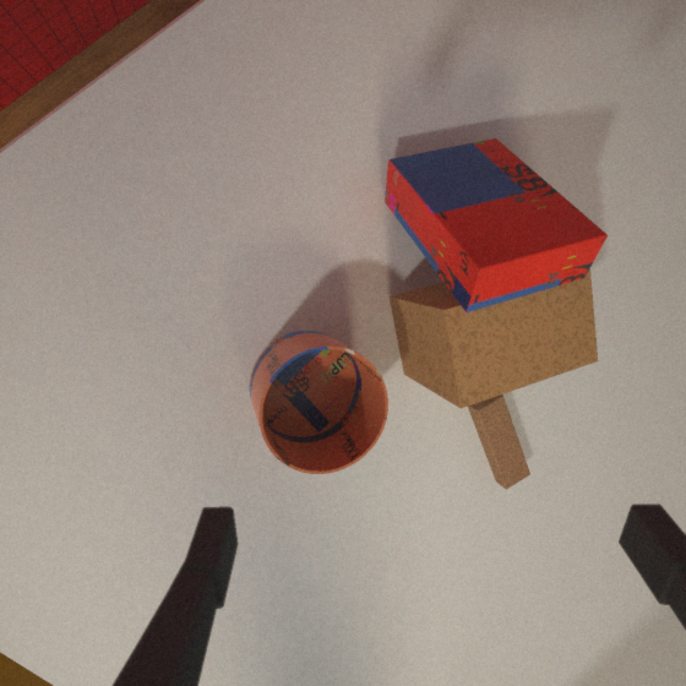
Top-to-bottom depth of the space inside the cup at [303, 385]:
0.050m
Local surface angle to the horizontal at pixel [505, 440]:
0 degrees
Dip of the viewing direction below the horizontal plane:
70 degrees
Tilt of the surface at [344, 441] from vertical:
0 degrees
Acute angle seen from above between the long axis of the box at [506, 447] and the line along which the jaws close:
66 degrees
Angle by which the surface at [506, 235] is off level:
52 degrees
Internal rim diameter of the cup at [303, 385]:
0.065m
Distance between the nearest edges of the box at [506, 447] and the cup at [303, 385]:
0.082m
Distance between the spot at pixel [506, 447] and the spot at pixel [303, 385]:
0.151m
